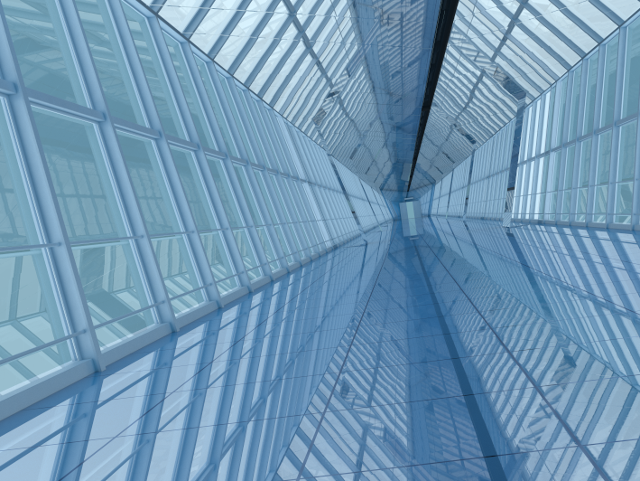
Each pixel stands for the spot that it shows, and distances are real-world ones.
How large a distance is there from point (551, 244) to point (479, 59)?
401 centimetres

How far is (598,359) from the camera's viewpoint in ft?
14.5

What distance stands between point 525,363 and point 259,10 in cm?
831

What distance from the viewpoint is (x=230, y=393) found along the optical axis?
4.91 meters

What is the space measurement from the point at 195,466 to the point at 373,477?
0.82 meters

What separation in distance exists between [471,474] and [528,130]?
2438 centimetres

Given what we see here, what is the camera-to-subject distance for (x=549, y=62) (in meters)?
20.0

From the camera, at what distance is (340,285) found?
11521 millimetres

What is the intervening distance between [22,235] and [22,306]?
2.60m

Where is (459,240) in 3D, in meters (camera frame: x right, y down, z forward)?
(3.58, 0.01, 20.76)

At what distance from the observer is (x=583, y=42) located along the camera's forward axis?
59.4 feet

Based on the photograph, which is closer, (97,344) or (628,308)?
(628,308)

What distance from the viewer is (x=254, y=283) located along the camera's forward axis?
13.0 m

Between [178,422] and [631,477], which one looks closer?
[631,477]

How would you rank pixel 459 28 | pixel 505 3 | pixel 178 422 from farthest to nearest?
1. pixel 459 28
2. pixel 505 3
3. pixel 178 422

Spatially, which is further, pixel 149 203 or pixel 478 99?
pixel 149 203

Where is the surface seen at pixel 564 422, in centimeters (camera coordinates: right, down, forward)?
(97, 68, 338)

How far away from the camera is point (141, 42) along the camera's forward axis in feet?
100

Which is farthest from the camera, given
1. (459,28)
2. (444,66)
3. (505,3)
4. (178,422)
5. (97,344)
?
(444,66)

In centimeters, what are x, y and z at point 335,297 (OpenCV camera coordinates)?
(19, 62, 978)

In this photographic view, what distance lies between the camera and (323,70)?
16.5m

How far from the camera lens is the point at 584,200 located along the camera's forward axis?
33.1m

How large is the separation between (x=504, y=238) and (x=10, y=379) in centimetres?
2264
